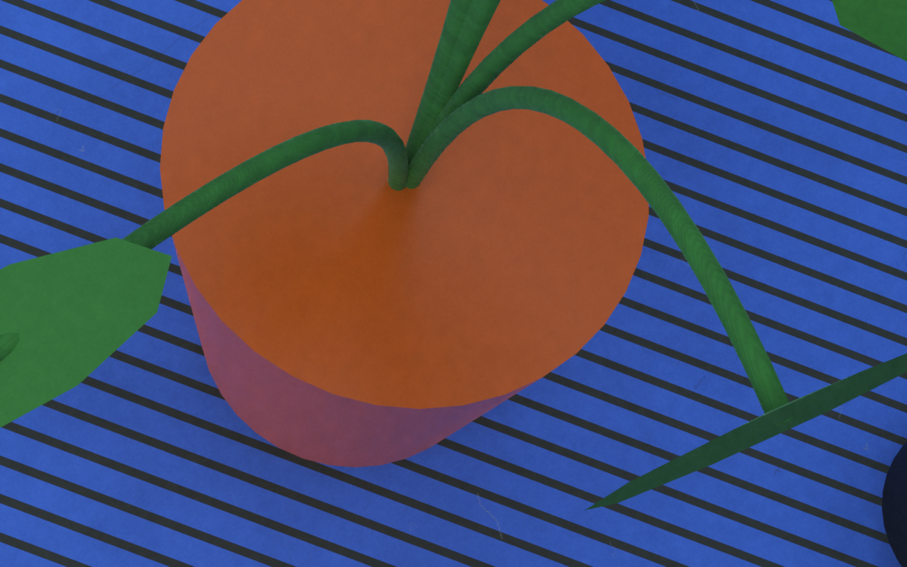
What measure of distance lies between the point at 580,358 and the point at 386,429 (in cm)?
9.0

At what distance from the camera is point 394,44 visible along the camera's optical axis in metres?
0.543

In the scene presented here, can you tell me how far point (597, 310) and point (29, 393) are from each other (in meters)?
0.152

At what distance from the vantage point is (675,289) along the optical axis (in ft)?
2.074

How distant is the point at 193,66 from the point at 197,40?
4.00 inches

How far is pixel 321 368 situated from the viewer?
0.516m

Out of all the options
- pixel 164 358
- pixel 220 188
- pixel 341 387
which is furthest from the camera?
pixel 164 358

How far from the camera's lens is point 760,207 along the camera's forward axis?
0.644 m

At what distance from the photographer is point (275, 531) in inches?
23.43

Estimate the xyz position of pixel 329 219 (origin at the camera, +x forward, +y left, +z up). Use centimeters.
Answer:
(52.7, 2.4, 1.3)

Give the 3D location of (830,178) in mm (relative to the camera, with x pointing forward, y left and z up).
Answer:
(650, -91, 26)

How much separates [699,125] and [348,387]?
166mm

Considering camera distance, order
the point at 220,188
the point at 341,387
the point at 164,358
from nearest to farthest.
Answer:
the point at 220,188, the point at 341,387, the point at 164,358

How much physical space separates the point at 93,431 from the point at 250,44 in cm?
10.8

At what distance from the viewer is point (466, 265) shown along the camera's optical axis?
0.529 metres

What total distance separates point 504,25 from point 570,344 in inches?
2.75

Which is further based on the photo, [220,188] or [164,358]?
[164,358]

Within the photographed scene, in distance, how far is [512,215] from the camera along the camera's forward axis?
1.752 feet

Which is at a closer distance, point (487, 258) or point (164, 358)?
point (487, 258)

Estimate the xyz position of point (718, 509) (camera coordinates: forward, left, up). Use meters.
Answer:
(0.615, -0.061, -0.052)

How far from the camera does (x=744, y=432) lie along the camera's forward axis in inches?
15.07

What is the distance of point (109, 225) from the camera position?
0.614m

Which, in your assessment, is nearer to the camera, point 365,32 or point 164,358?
point 365,32
